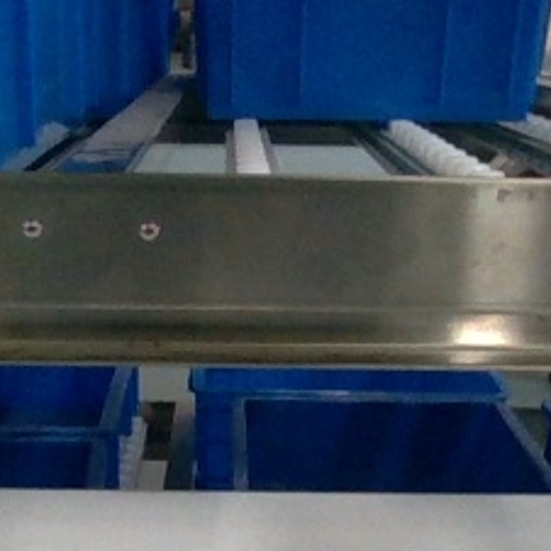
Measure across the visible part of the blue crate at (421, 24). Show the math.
True size ≈ 32.2 cm
Edges: (198, 24), (544, 24)
Size in pixels = 544 - 198 = 346 px
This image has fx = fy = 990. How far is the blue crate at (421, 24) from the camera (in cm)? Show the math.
Depth = focal length × true size / size in pixels = 990 × 32.2 / 346 = 92.1 cm
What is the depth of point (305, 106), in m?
0.95
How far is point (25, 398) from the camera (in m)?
1.59
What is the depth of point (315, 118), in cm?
95.0
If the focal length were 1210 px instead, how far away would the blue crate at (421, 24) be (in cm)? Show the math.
Depth = focal length × true size / size in pixels = 1210 × 32.2 / 346 = 112.6 cm
